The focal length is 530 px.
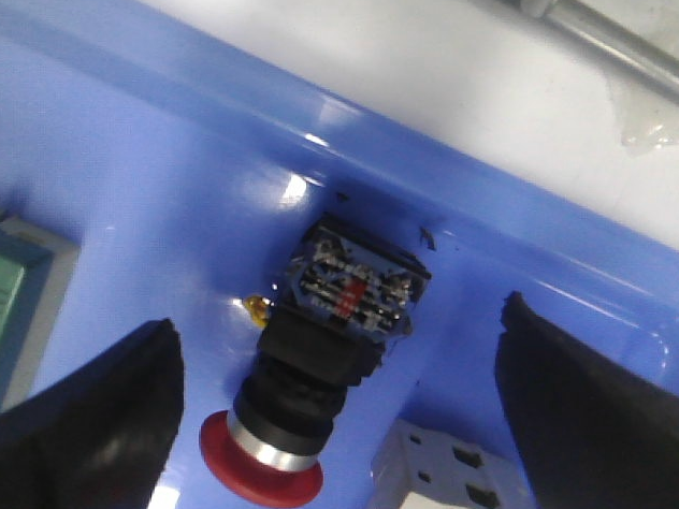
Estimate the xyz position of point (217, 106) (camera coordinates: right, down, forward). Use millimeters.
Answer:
(-33, -40, 143)

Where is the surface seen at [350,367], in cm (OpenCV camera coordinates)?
(0.3, 3.1, 14.4)

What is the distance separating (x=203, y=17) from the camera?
0.158 metres

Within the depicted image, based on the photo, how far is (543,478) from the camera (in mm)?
99

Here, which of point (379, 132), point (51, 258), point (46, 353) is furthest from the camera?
point (46, 353)

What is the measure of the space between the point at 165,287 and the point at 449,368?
0.321 ft

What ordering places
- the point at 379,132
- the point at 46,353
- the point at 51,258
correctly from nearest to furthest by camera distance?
the point at 379,132 → the point at 51,258 → the point at 46,353

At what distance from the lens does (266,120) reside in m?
0.139

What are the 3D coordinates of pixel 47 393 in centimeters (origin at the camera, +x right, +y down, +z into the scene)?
(-4.4, 2.1, 8.1)

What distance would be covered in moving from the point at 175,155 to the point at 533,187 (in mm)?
107

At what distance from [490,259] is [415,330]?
34 mm

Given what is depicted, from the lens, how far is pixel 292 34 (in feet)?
0.524

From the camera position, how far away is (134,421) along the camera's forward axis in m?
0.092

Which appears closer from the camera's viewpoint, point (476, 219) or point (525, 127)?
point (476, 219)

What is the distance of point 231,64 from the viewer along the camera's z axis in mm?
133

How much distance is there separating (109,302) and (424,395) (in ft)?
0.359

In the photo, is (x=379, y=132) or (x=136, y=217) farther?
(x=136, y=217)

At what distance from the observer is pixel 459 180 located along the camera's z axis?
13.8 centimetres

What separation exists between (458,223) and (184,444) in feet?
0.395

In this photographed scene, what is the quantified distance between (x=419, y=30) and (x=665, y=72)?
0.232 ft

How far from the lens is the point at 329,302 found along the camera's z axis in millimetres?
141

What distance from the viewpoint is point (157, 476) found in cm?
10.2

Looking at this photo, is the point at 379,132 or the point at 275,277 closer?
the point at 379,132
